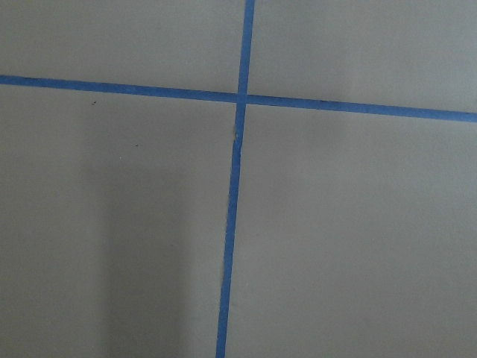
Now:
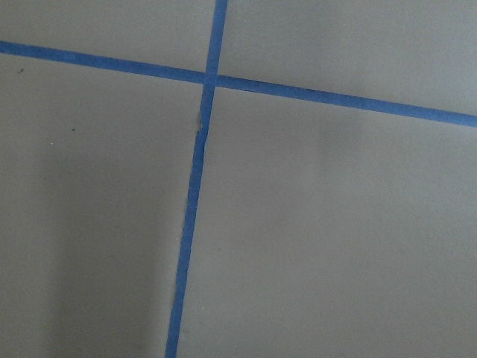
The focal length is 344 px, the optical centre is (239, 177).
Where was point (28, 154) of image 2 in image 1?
[102, 167]
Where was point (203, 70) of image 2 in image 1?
[236, 92]
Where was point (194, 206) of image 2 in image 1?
[235, 200]
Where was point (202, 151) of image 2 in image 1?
[238, 156]
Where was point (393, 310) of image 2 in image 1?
[406, 279]
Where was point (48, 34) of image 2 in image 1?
[114, 73]
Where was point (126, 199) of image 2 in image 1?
[180, 198]
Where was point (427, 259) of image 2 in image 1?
[431, 234]
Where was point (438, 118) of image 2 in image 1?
[430, 116]
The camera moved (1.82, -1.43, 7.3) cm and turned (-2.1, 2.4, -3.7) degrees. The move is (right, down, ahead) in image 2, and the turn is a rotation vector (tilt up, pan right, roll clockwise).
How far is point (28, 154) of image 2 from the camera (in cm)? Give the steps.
Same point in image 1: (102, 167)
Lens distortion: small
Without the rotation = (102, 167) rotated by (2.1, -2.4, 3.7) degrees = (86, 145)
Shift in x = 86 - 28 = 58 px
Pixels from centre = 86 - 239 = -153 px
Depth = (focal length * move right - pixels from centre * move ahead) / shift = (344 * 1.82 - (-153) * 7.3) / 58 = (626.08 - (-1116.9)) / 58 = 1742.98 / 58 = 30.1 cm
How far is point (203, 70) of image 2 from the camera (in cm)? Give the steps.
Same point in image 1: (236, 92)
Lens distortion: small
Without the rotation = (236, 92) rotated by (2.1, -2.4, 3.7) degrees = (227, 78)
Shift in x = 227 - 203 = 24 px
Pixels from centre = 227 - 239 = -12 px
Depth = (focal length * move right - pixels from centre * move ahead) / shift = (344 * 1.82 - (-12) * 7.3) / 24 = (626.08 - (-87.6)) / 24 = 713.68 / 24 = 29.7 cm
